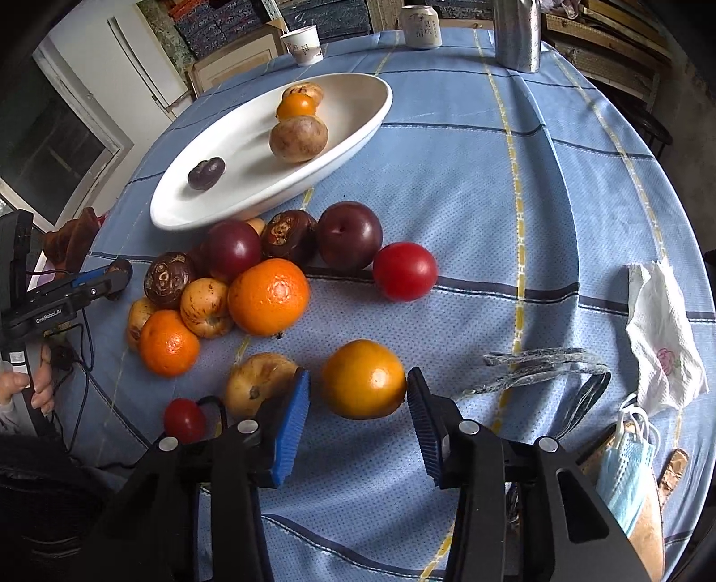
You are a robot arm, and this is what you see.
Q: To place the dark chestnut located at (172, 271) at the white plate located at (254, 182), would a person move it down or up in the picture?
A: up
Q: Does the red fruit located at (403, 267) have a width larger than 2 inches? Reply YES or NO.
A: NO
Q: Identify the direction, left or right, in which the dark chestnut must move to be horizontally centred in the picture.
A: right
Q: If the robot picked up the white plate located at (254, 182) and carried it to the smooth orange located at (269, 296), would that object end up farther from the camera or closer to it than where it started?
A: closer
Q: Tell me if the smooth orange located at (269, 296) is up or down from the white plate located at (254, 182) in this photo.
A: down
